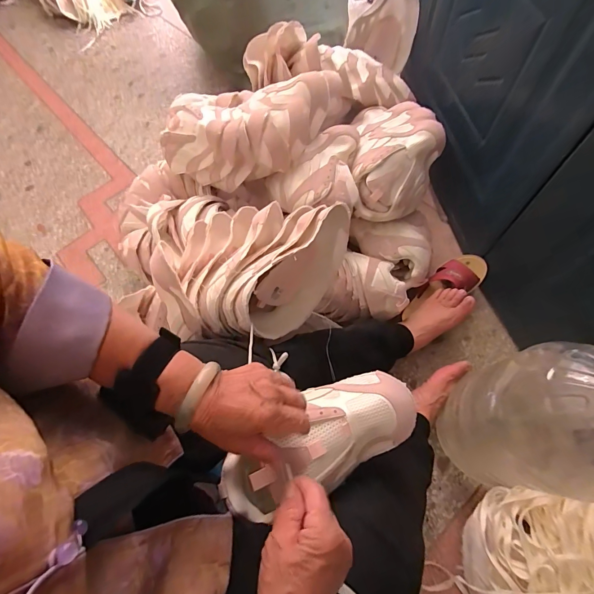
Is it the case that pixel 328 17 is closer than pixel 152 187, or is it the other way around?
pixel 152 187

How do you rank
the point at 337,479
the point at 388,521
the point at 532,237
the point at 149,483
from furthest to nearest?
1. the point at 532,237
2. the point at 337,479
3. the point at 388,521
4. the point at 149,483

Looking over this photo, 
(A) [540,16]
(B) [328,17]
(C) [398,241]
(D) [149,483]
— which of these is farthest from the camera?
(B) [328,17]

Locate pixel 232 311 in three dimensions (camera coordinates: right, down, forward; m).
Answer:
(-0.093, 0.021, 0.501)

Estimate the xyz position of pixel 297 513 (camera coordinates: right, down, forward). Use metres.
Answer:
(0.000, 0.182, 0.290)

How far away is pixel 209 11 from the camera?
929 millimetres

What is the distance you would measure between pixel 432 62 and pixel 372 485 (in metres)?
0.930

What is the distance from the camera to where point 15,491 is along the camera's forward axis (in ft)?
0.560

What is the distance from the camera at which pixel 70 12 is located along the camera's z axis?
4.378 ft

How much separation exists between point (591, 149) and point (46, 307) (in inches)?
25.73

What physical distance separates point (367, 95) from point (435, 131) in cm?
21.0

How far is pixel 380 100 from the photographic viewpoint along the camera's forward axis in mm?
806

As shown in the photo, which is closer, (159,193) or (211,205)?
(211,205)

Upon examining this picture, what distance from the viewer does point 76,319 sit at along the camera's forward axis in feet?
0.860

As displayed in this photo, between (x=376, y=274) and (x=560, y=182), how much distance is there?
0.323 meters

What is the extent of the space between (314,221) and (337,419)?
262mm

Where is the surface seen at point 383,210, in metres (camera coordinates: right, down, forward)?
(0.179, -0.179, 0.714)

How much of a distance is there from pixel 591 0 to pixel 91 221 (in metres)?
1.122

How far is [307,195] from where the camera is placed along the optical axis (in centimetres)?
67.4

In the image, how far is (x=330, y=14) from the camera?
1.011 metres

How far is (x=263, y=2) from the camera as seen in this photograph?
86.6 cm

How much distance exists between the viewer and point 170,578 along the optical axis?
0.936 feet

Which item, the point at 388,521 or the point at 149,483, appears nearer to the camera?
the point at 149,483
